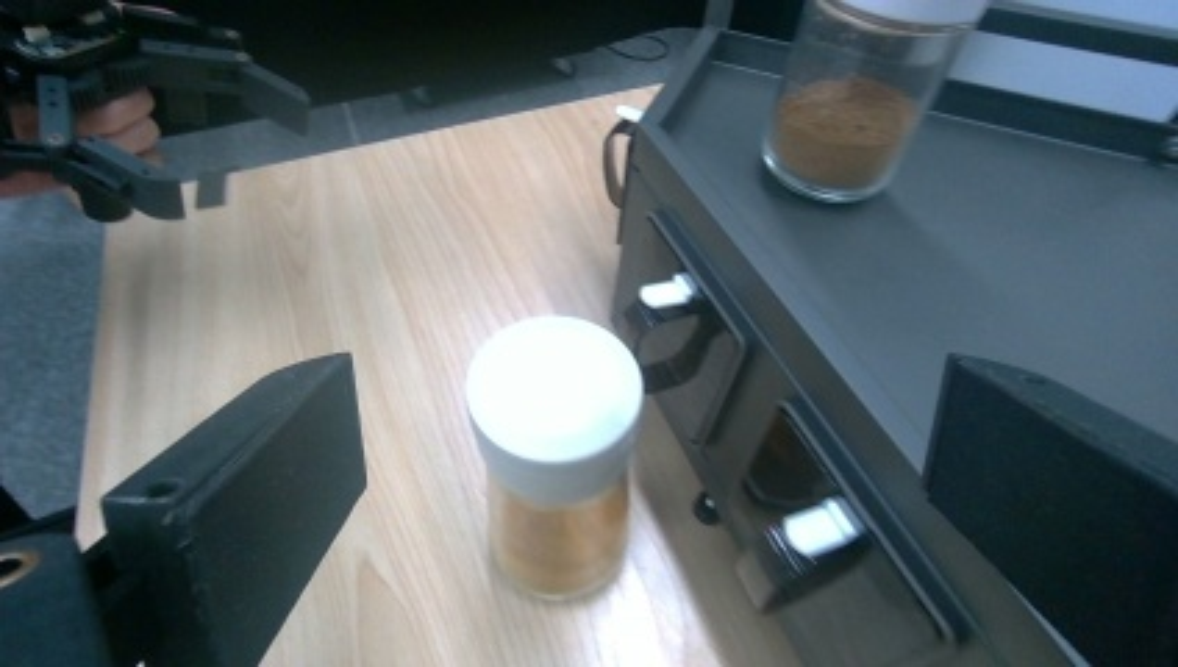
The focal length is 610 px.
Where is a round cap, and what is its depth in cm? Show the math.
Location: (554, 376)
Opposite edges: (470, 411), (637, 411)
Size in pixels = 637 − 470 = 167 px
Actual size ≈ 6.9 cm
Depth = focal length × actual size / size in pixels = 610 × 6.9 / 167 = 25.2 cm
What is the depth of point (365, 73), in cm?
154.9
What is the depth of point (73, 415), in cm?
120.4
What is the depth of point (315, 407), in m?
0.08
